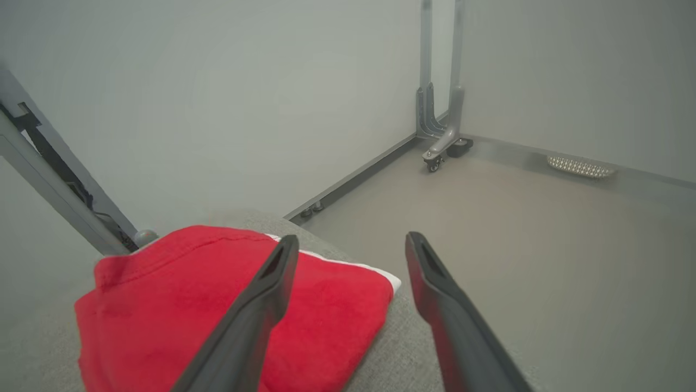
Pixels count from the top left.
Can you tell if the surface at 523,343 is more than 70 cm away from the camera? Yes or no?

no

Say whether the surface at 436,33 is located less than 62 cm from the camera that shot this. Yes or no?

no

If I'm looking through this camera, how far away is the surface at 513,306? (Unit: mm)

513 mm

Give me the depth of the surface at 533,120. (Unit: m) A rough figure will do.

0.76 m

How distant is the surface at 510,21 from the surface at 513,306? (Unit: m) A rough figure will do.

0.70 m

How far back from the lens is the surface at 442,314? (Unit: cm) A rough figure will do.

7 cm

